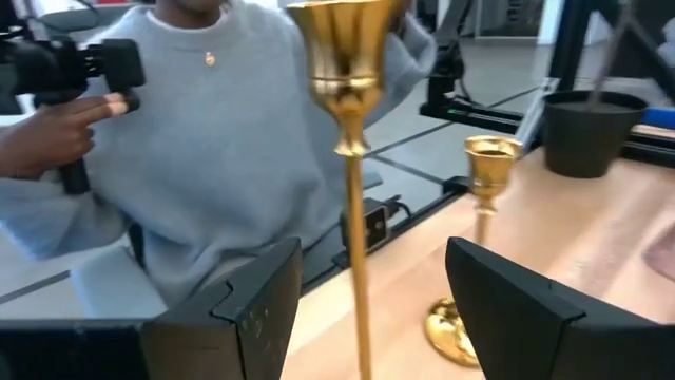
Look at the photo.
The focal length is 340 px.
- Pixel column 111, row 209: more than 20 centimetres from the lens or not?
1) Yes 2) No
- 1
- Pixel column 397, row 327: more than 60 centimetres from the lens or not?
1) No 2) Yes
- 1
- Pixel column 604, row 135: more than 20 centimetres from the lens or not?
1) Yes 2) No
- 1
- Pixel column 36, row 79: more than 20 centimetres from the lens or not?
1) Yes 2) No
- 1
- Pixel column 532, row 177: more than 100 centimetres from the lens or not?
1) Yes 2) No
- 2
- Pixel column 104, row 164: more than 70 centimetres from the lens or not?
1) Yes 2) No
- 2
